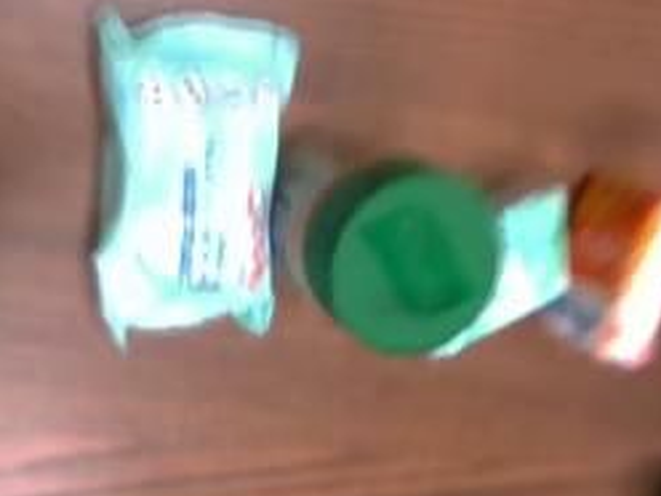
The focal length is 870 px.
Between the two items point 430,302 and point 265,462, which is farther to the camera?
point 265,462

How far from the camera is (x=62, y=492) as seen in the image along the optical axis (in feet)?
1.22

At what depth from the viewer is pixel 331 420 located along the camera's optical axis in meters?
0.41

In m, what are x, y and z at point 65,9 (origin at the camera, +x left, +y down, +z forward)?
(0.100, -0.091, 0.314)

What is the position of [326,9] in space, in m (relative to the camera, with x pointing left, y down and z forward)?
(0.002, -0.098, 0.357)

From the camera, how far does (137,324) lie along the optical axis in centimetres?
34.5

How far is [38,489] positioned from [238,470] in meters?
0.09

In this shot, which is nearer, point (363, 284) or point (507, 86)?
point (363, 284)

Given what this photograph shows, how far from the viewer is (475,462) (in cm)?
45.6

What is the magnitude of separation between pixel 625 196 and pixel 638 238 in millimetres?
27

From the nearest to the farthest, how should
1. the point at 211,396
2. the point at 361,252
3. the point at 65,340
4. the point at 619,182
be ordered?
the point at 361,252 → the point at 65,340 → the point at 211,396 → the point at 619,182

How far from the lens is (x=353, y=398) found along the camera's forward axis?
416 millimetres

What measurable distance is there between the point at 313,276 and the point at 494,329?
0.12 meters

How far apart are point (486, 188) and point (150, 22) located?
0.17m

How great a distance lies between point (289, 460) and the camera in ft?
1.35

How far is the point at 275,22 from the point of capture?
0.35 metres

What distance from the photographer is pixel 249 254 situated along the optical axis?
33.8 cm

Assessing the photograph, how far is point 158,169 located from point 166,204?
0.53 inches

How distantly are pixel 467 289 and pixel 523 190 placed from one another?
12.0 cm

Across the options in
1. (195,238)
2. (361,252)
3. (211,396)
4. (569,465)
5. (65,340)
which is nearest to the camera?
(361,252)

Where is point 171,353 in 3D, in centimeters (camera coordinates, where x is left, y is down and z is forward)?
(6.9, 4.6, 37.3)

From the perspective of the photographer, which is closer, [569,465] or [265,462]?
[265,462]

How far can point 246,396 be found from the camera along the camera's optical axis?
393mm
